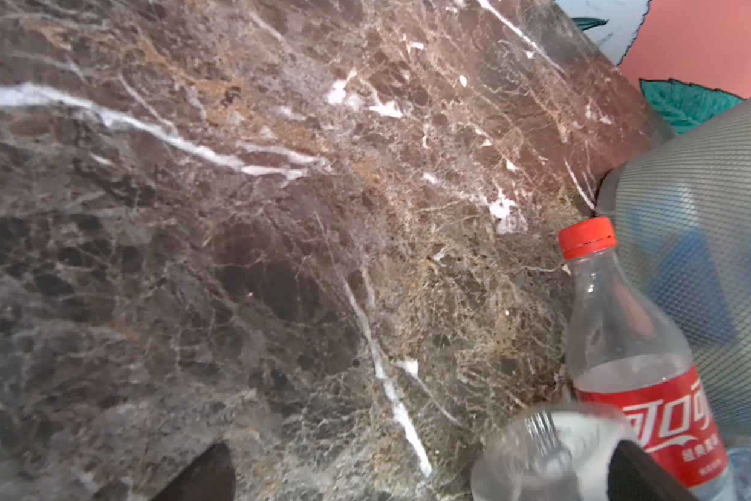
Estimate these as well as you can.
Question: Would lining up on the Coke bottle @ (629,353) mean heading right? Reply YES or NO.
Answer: YES

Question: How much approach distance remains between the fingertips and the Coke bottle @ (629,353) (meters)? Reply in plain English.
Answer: Along where the gripper points, the separation between its tips and the Coke bottle @ (629,353) is 0.098 meters.

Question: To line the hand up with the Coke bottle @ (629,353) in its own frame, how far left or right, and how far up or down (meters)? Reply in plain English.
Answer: The in-plane displacement from the gripper axis to the Coke bottle @ (629,353) amounts to 0.111 meters right and 0.059 meters down.

